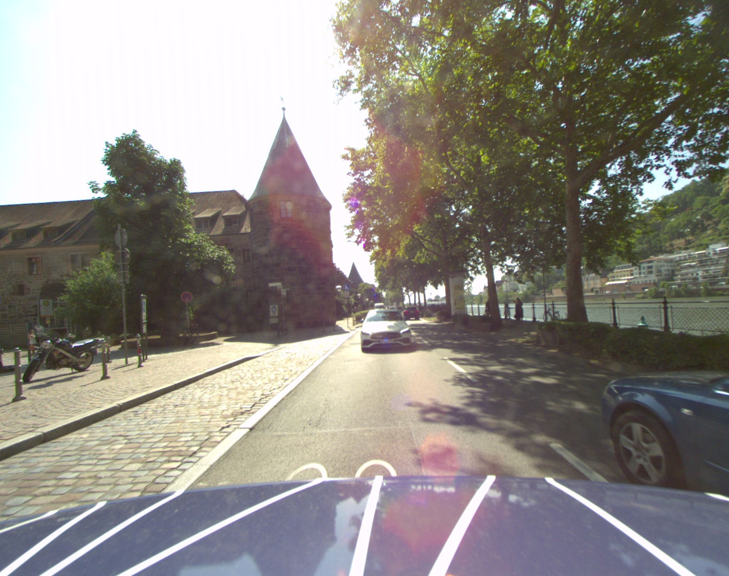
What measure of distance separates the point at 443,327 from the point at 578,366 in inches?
556

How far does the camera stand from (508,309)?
21514 millimetres

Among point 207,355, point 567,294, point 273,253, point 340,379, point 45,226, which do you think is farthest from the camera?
point 45,226

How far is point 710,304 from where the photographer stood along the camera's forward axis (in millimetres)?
9230

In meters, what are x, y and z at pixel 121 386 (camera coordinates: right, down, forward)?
(-5.31, 2.16, 7.40)

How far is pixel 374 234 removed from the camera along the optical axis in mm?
29966

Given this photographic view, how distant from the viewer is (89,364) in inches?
390

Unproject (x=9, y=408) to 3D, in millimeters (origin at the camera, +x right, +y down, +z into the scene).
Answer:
(-6026, 2061, 5804)

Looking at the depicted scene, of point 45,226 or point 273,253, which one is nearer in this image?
point 273,253

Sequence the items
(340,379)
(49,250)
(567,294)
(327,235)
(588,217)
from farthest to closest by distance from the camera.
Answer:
(49,250)
(327,235)
(588,217)
(567,294)
(340,379)

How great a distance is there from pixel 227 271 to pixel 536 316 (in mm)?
19686

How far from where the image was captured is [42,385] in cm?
840

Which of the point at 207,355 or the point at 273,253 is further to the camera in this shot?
the point at 273,253

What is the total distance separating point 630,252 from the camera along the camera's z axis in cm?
1868

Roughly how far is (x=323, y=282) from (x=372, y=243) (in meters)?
5.67

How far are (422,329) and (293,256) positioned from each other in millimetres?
13770

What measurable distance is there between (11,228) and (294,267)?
3253cm

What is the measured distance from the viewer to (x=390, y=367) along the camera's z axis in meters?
8.86

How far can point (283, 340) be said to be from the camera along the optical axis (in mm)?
18869

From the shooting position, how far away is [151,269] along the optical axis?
63.3ft

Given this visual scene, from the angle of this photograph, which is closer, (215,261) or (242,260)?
(215,261)

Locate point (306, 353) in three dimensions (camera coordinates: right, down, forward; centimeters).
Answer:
(-218, 249, 1253)

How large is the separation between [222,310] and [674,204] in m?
30.1
